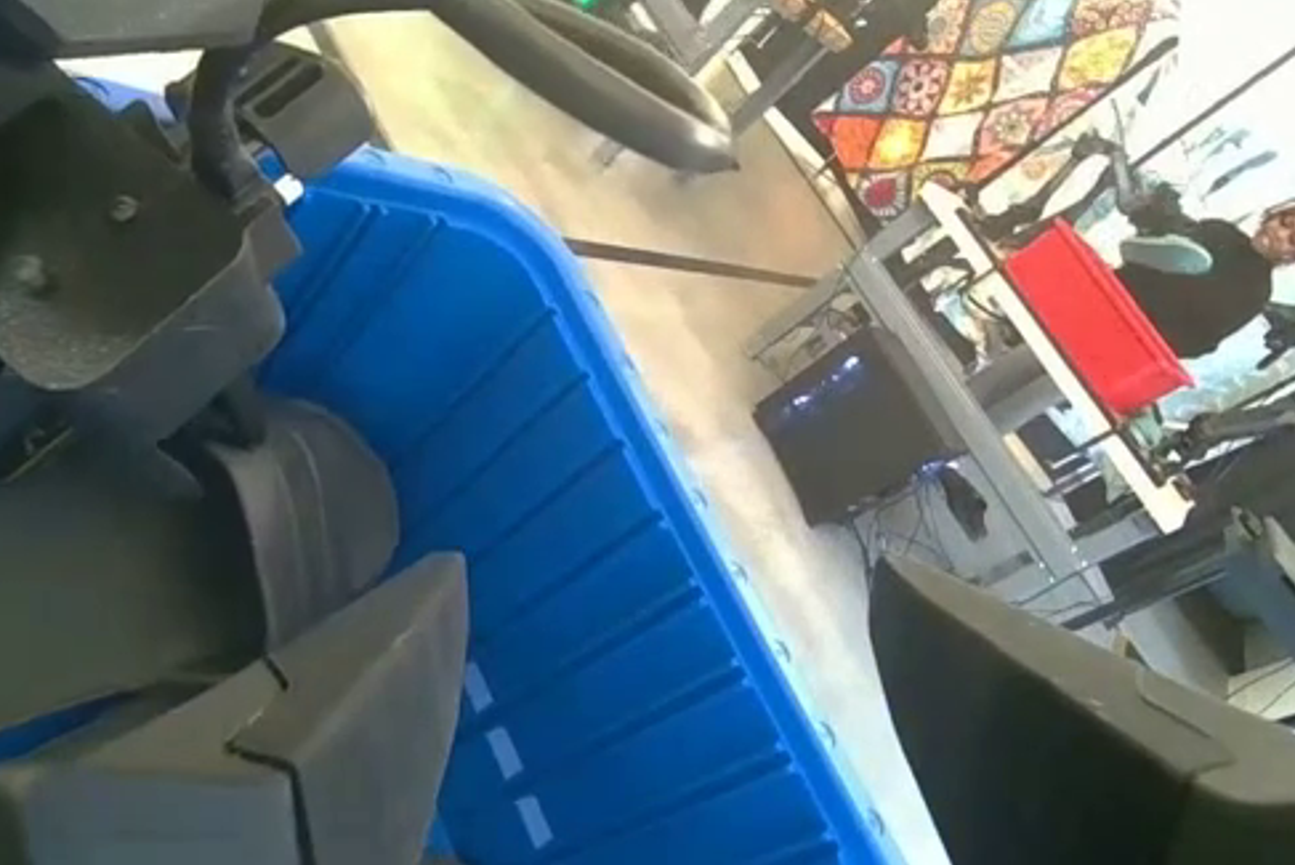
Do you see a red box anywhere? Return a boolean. true
